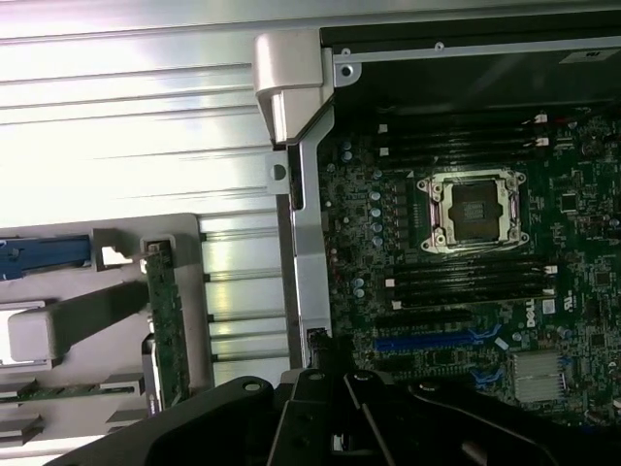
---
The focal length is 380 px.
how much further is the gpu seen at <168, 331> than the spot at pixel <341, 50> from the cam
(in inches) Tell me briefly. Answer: Just about 4.3 inches.
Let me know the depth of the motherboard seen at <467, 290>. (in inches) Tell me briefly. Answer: Somewhere near 13.8 inches.
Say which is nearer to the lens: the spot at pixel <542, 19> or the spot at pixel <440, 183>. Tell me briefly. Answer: The spot at pixel <542, 19>, I think.
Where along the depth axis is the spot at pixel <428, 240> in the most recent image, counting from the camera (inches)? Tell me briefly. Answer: Roughly 13.8 inches from the viewpoint.
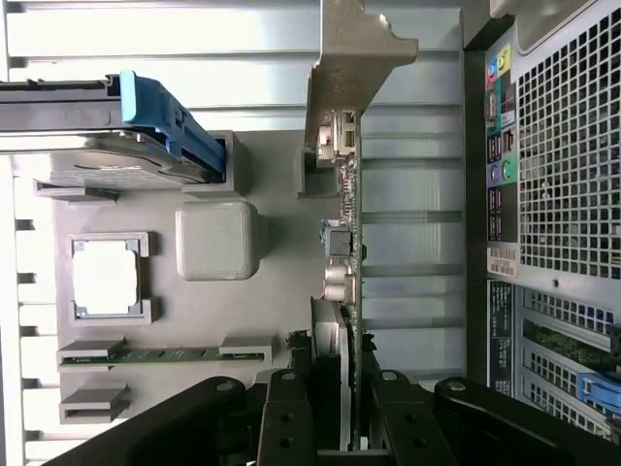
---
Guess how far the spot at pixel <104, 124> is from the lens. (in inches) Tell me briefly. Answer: Around 5.0 inches.
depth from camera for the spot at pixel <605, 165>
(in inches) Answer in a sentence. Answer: It's 6.3 inches away.
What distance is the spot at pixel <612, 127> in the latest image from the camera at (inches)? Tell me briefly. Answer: 6.2 inches or so.
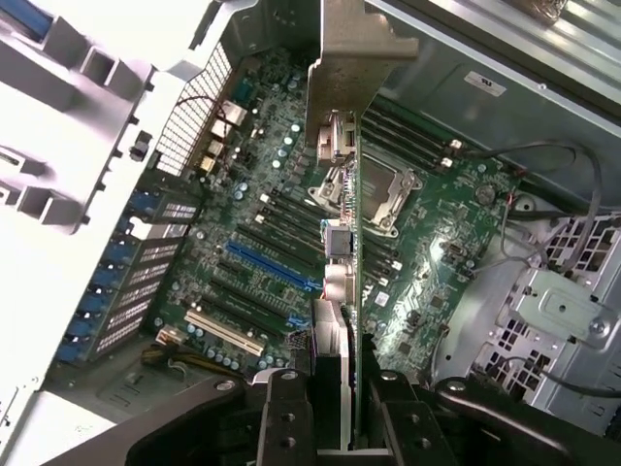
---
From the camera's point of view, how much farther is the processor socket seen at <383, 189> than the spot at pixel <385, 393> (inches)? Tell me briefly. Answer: 11.4 inches behind.
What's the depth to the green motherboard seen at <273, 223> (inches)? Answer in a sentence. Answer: I'd estimate 15.3 inches.
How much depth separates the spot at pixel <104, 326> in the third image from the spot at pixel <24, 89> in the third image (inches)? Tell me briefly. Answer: by 1.8 inches
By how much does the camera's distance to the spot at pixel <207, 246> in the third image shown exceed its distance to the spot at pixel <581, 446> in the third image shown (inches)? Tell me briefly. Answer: Something like 12.4 inches.
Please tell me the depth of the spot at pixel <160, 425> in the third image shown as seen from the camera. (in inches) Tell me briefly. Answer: 3.3 inches from the camera.
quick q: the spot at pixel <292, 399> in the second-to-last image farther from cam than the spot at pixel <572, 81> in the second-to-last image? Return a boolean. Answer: false
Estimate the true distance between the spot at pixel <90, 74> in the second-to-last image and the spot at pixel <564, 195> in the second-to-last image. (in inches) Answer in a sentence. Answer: I'd say 12.6 inches.
